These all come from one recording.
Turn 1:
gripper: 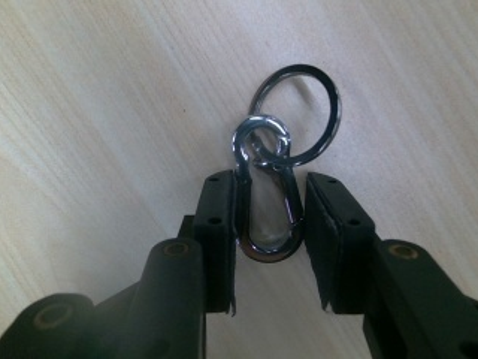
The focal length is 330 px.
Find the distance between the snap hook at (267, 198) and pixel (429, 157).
5.9 centimetres
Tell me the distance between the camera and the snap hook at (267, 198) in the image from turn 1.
9.2 centimetres
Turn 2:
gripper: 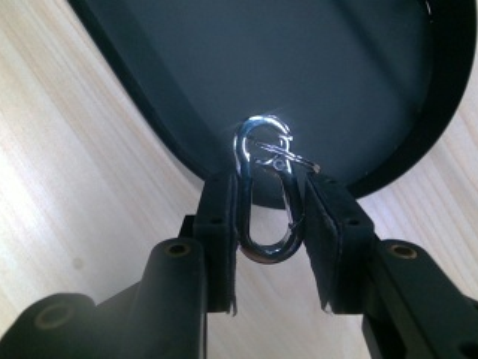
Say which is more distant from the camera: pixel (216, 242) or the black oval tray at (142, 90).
The black oval tray at (142, 90)
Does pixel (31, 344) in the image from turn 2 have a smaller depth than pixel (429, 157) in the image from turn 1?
Yes
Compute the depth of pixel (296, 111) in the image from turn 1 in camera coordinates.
10.6 centimetres
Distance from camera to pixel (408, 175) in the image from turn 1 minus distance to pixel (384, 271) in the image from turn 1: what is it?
4.5 centimetres
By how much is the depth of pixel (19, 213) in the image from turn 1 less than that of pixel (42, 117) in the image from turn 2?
6.0 centimetres
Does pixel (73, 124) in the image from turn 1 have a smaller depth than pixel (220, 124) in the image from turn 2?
Yes
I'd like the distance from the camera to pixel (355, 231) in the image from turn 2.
7.1 centimetres
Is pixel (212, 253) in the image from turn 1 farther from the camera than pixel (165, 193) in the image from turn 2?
No
